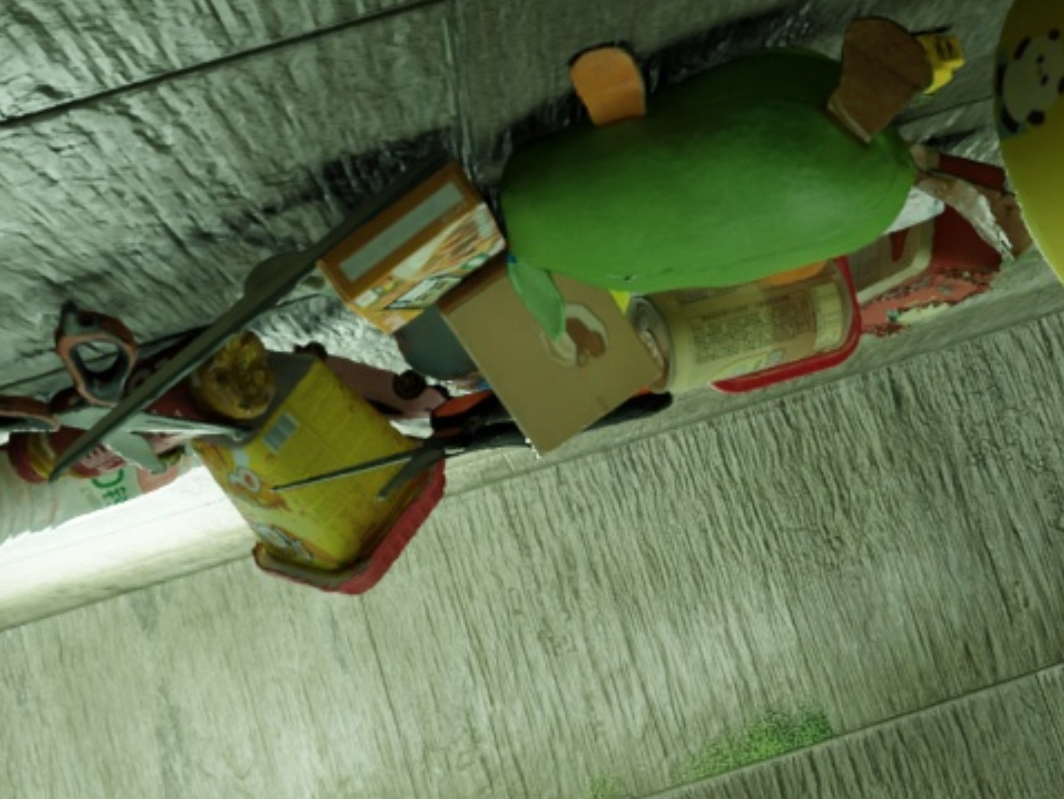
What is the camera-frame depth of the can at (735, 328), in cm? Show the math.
Opposite edges: (638, 331), (854, 289)
True size across the view ≈ 12.1 cm
Size in pixels = √((854 - 638)² + (331 - 289)²) = 220 px
Focal length ≈ 2040 px
Distance from the camera = focal length × true size / size in pixels = 2040 × 12.1 / 220 = 112.2 cm
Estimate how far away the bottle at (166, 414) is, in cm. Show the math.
Opposite edges: (31, 475), (282, 354)
True size across the view ≈ 16.4 cm
Size in pixels = √((282 - 31)² + (475 - 354)²) = 279 px
Distance from the camera = focal length × true size / size in pixels = 2040 × 16.4 / 279 = 119.9 cm
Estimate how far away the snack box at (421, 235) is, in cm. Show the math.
Opposite edges: (344, 305), (484, 196)
True size across the view ≈ 8.2 cm
Size in pixels = √((484 - 344)² + (305 - 196)²) = 177 px
Distance from the camera = focal length × true size / size in pixels = 2040 × 8.2 / 177 = 94.5 cm
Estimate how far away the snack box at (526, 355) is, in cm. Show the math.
Opposite edges: (493, 263), (601, 419)
True size across the view ≈ 9.8 cm
Size in pixels = √((601 - 493)² + (419 - 263)²) = 190 px
Distance from the camera = focal length × true size / size in pixels = 2040 × 9.8 / 190 = 105.2 cm
